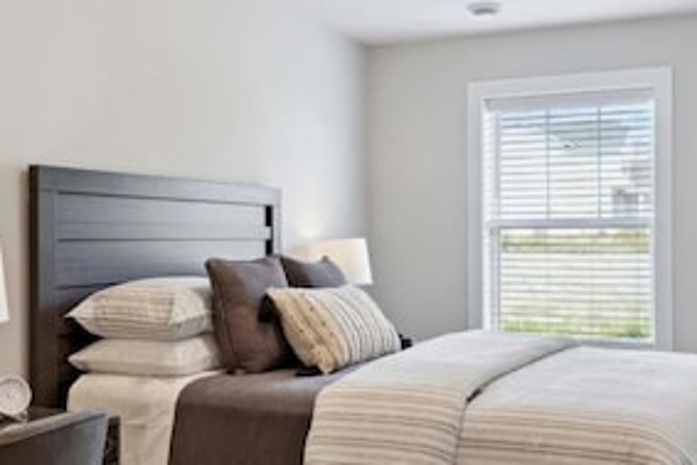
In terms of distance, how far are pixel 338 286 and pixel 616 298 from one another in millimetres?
2019

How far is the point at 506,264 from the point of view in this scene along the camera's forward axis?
213 inches

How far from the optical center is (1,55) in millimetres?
3023

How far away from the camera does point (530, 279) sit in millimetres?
5360

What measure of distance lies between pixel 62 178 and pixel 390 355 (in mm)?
1348

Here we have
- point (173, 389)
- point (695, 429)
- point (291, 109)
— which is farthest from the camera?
point (291, 109)

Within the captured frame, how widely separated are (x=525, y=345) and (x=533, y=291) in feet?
6.26

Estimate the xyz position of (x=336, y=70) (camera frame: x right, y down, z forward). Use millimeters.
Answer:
(-68, -946, 5358)

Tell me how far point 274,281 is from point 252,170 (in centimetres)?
112

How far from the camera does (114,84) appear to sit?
11.7ft

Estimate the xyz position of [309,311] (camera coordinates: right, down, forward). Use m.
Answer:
(-0.14, 0.28, 3.27)

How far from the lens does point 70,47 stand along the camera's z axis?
332cm

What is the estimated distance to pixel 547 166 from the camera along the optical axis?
5.31m

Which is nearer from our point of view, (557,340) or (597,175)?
(557,340)

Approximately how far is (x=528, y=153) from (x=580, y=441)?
10.6 feet

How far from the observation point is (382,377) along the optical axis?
2.74 meters

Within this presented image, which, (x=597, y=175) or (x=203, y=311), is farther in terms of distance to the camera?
(x=597, y=175)

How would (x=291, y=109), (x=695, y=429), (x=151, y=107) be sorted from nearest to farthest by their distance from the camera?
(x=695, y=429) → (x=151, y=107) → (x=291, y=109)

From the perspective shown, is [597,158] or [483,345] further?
[597,158]

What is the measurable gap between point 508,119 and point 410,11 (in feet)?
3.23

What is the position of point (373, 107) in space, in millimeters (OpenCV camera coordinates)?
(157, -782, 5727)

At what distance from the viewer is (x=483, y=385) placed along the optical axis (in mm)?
2763

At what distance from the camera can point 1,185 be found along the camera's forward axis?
118 inches
